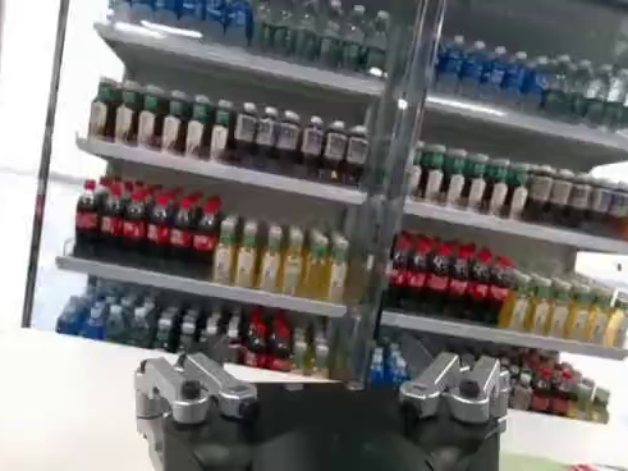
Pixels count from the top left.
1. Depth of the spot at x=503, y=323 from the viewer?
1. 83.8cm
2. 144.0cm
2
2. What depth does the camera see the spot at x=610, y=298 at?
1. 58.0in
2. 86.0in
1
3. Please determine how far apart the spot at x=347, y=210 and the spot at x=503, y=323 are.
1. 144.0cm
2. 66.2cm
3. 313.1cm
2
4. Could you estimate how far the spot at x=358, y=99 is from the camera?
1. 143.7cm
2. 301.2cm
1
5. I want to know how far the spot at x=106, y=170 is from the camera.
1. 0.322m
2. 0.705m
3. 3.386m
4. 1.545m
4
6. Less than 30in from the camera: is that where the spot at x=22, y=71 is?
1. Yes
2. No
2
